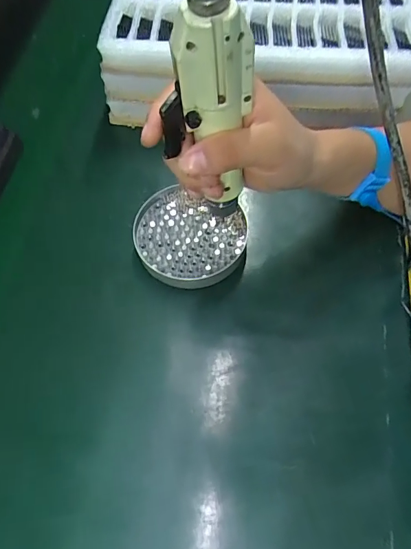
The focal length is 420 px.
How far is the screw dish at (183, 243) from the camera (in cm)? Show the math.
Edge pixels: (132, 236), (247, 236)
Physical size ≈ 11.8 cm
Size in the image = 247 − 132 = 115 px
Distance from the camera = focal length × physical size / size in the image = 420 × 11.8 / 115 = 43.1 cm
